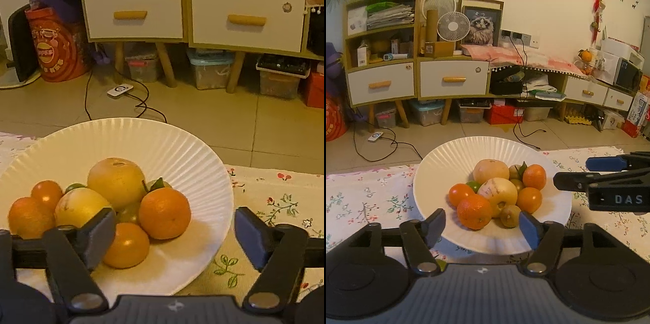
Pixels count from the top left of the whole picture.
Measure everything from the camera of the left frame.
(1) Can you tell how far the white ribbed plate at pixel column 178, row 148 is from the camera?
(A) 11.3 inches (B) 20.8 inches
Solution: A
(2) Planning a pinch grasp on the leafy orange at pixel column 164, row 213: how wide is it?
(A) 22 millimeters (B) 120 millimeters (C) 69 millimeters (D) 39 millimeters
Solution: D
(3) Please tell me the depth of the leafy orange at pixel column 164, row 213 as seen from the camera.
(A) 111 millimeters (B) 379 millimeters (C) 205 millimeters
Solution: C
